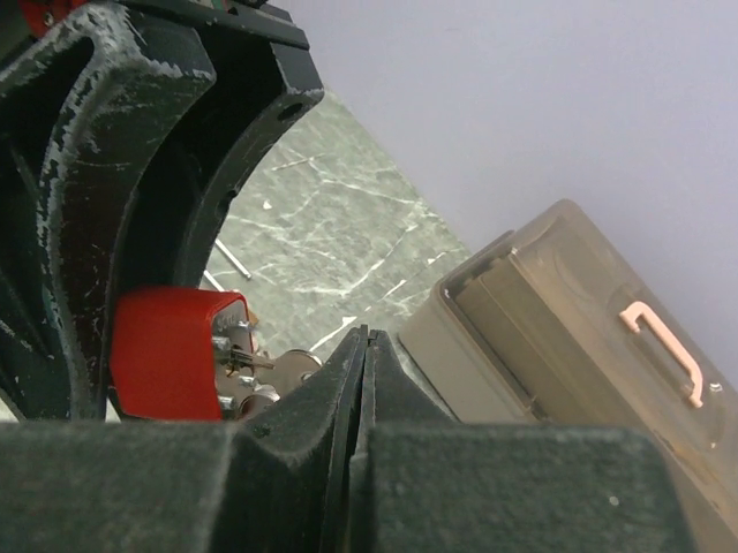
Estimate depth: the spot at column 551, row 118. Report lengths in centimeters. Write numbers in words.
Sixty-five centimetres

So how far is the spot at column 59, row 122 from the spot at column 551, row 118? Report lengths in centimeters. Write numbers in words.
Sixty-six centimetres

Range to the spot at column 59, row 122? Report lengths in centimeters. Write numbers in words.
Eight centimetres

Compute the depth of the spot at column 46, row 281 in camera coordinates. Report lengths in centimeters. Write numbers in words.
Ten centimetres

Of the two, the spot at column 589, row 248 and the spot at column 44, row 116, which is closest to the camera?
The spot at column 44, row 116

